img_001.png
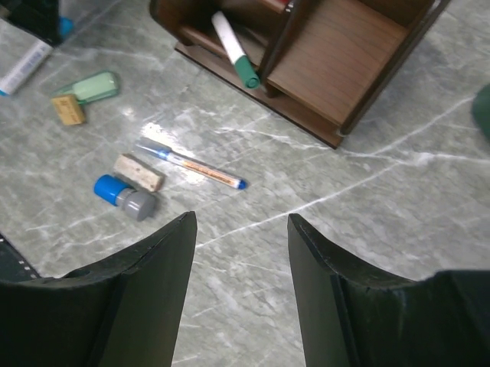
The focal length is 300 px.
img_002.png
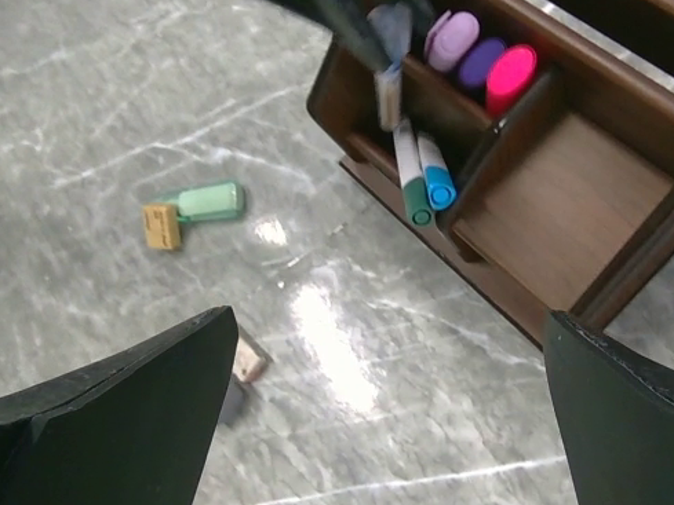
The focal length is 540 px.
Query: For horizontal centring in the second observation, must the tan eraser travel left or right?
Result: Right
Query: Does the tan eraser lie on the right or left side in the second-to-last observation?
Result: Left
